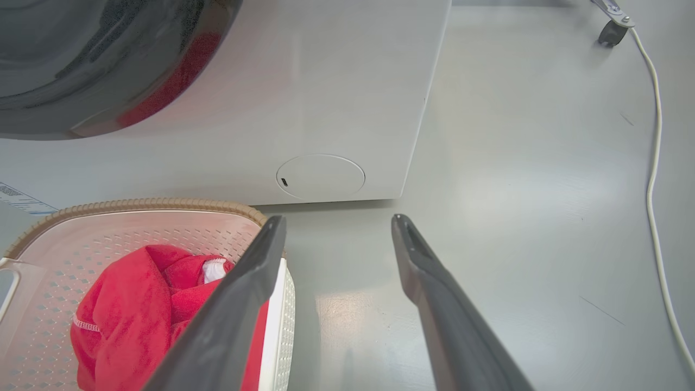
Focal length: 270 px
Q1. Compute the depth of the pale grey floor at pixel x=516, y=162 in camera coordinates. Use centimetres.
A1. roughly 49.4 cm

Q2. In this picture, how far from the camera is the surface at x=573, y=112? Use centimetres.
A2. roughly 54.6 cm

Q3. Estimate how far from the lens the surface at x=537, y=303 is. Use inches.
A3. roughly 14.8 in

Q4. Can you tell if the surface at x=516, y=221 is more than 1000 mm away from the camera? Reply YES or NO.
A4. NO

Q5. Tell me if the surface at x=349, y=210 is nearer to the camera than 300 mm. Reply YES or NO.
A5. NO

